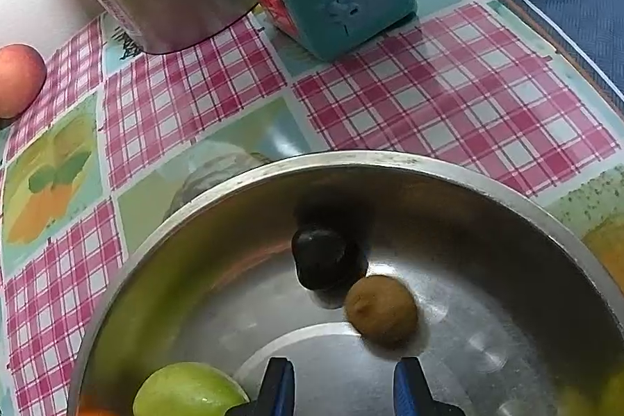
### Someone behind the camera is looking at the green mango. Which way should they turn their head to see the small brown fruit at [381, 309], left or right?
Right

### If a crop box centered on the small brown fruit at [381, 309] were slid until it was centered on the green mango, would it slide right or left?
Left

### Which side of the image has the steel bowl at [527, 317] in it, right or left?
Right

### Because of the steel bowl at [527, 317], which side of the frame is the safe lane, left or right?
Left

